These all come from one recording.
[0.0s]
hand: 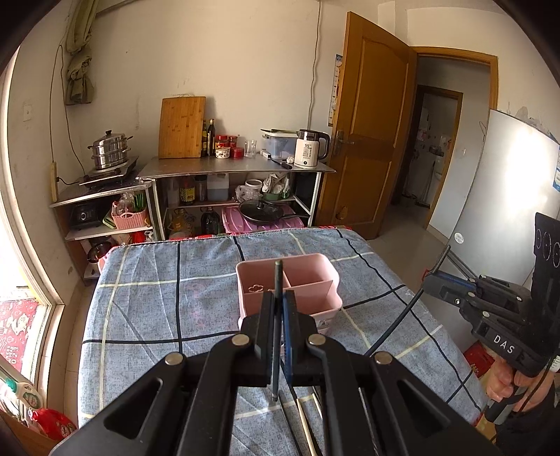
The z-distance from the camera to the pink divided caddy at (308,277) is thirty-six centimetres.
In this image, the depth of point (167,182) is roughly one hundred twenty-eight centimetres.
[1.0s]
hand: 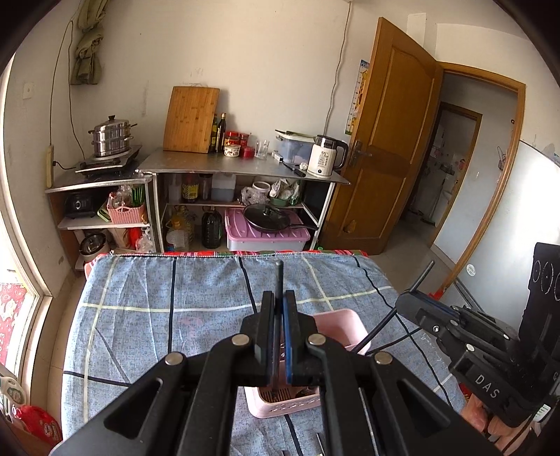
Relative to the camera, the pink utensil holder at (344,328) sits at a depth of twenty-seven centimetres.
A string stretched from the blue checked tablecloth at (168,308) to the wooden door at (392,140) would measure one hundred sixty centimetres.
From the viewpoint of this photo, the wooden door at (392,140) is one hundred twenty-five centimetres away.
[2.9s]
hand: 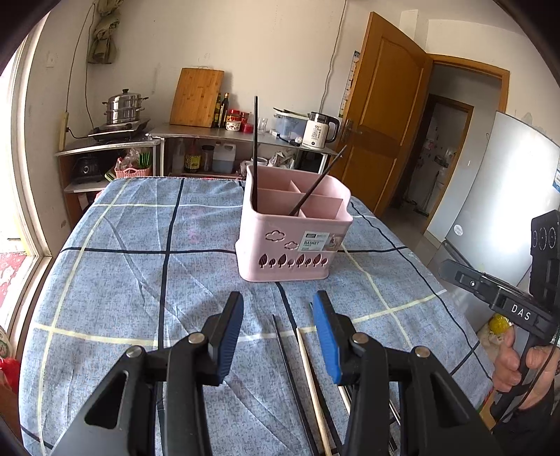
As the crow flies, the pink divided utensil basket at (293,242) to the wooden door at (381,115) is one hundred fifty-eight centimetres.
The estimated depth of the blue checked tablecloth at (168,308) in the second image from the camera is thirty-six centimetres.
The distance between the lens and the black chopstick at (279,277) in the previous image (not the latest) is thirteen centimetres.
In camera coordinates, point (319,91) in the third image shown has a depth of one hundred thirty-nine centimetres.
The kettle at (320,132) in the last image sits one hundred eighteen centimetres from the camera.
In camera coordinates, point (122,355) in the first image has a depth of twenty-seven centimetres.
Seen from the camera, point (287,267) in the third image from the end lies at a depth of thirty-four centimetres.
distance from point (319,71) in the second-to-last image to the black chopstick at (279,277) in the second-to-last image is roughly one hundred sixty-two centimetres
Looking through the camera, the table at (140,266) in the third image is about twenty-six centimetres away.
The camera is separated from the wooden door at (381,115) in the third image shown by one hundred twenty-eight centimetres.
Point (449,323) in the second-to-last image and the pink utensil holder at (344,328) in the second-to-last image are nineteen centimetres apart.
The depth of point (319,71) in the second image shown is one hundred sixteen centimetres.
